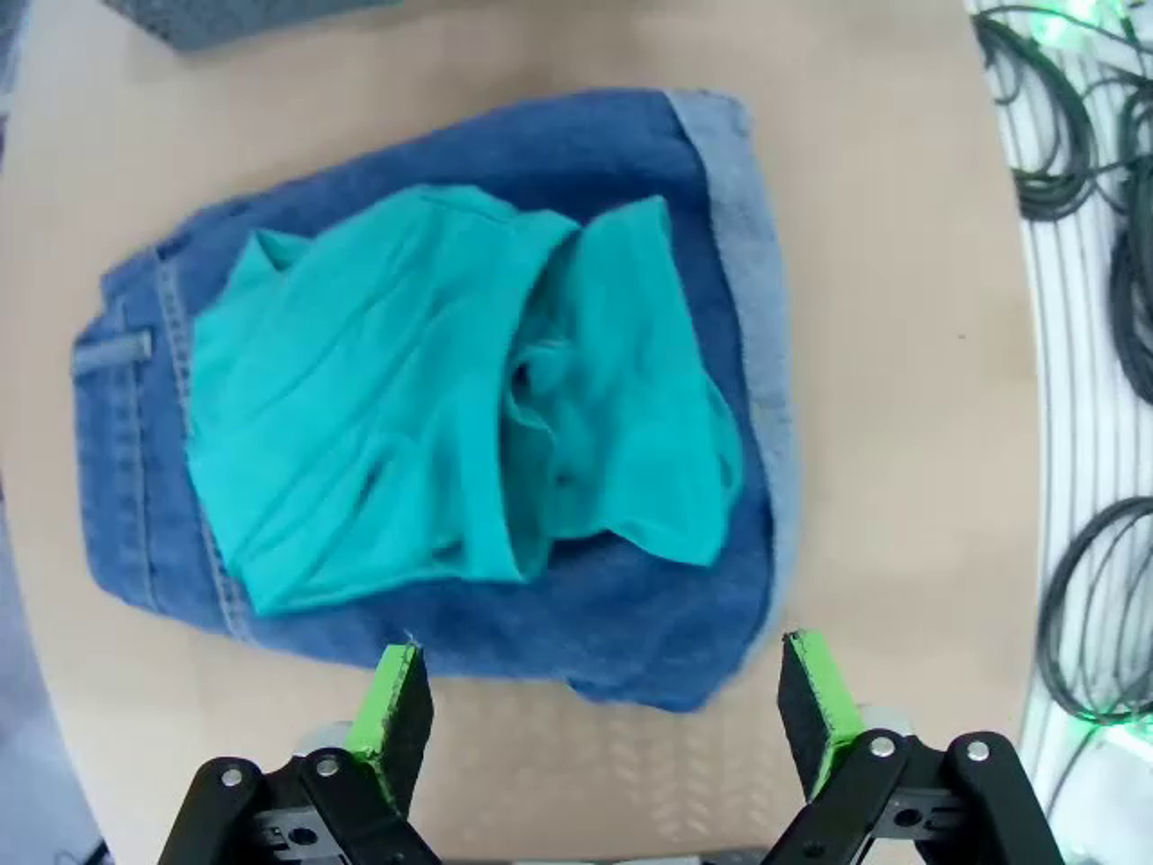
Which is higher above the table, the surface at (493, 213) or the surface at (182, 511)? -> surface at (493, 213)
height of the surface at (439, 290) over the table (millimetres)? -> 58
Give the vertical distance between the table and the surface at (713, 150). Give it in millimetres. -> 47
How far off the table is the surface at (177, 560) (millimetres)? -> 30
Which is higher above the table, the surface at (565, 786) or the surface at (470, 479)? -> surface at (470, 479)
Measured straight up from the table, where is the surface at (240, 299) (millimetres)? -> 45
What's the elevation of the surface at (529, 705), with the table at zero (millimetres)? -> 0
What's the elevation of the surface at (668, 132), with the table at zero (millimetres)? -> 50
